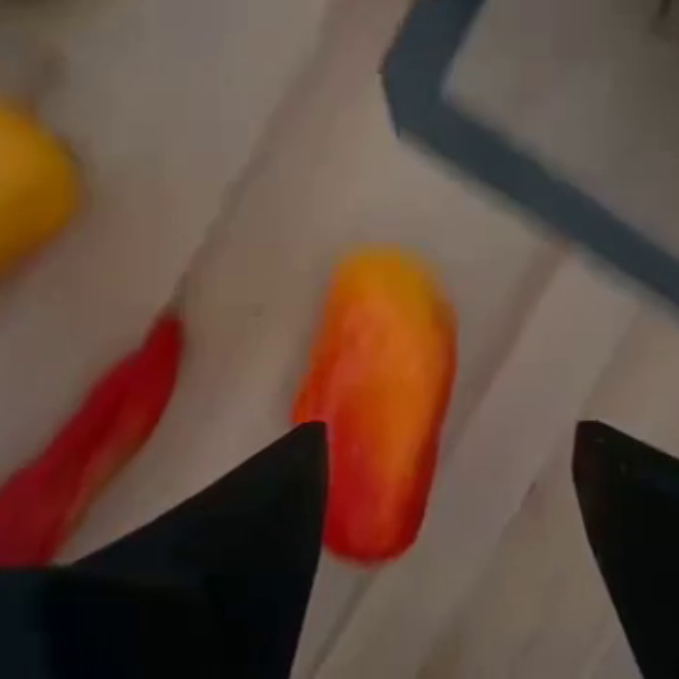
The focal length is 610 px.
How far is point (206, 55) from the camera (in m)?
0.230
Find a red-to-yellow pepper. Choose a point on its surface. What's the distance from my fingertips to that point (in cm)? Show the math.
Where the fingertips would meet: pixel (460, 452), depth ~ 11.0 cm
Red-to-yellow pepper: pixel (381, 376), depth ~ 21.6 cm
Forward = object depth - fingertip depth = 21.6 - 11.0 = 10.6 cm
Right of the fingertips ~ -1.8 cm
Down from the fingertips ~ -0.8 cm
Distance = sqrt(forward**2 + right**2 + down**2) = sqrt(10.6**2 + (-1.8)**2 + (-0.8)**2) = 10.8 cm
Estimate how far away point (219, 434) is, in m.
0.260
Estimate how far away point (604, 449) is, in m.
0.093
